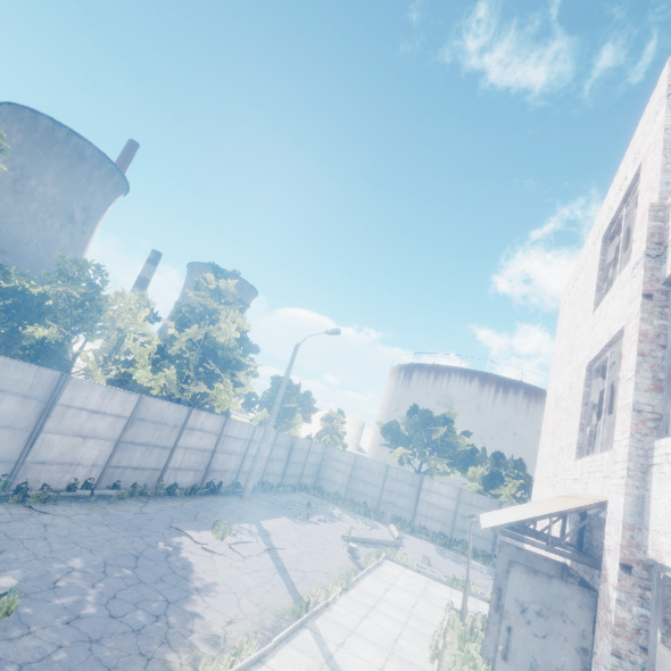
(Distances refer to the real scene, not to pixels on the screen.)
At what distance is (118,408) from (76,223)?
78.3 m

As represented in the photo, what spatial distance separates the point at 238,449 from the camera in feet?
68.3

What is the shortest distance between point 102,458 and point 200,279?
10.7m

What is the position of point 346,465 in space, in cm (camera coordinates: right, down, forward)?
(95, 1126, 3123)

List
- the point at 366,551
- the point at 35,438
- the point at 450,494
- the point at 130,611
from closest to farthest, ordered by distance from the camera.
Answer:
the point at 130,611 < the point at 35,438 < the point at 366,551 < the point at 450,494

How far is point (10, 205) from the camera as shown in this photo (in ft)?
214

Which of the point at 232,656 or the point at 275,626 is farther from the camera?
the point at 275,626

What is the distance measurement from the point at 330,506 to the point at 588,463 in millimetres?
20471

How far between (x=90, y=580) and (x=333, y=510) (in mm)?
18031

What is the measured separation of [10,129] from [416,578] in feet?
311

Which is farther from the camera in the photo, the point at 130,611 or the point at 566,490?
the point at 566,490

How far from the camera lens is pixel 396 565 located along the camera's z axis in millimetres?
15867

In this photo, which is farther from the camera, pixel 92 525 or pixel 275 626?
pixel 92 525

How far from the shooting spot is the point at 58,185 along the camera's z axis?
70098 mm

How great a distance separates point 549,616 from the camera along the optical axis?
5.21 meters

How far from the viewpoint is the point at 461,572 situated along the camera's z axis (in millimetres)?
18163

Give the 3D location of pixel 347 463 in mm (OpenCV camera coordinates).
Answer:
(1045, 11076, 31261)

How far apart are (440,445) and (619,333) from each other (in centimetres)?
2491

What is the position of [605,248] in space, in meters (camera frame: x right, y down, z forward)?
(6.91, -2.21, 9.22)

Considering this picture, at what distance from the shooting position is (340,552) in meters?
15.3

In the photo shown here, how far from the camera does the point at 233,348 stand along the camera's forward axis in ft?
64.6

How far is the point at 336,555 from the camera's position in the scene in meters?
14.7

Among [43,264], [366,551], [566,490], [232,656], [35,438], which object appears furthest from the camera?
[43,264]
